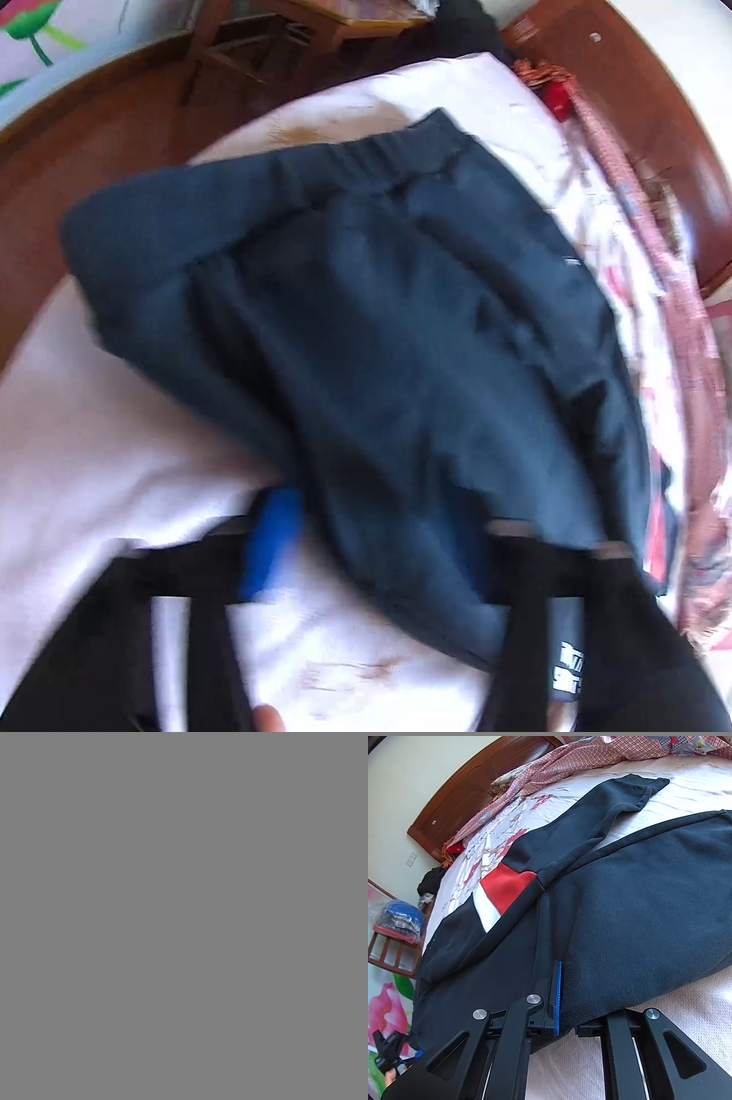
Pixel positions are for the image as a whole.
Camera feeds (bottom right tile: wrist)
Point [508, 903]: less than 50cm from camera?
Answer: yes
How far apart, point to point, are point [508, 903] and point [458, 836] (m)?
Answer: about 1.179m
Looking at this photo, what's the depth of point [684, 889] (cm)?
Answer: about 10.0cm
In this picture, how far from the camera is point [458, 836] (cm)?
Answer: about 103.5cm
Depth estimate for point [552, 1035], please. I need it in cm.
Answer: about 6.5cm
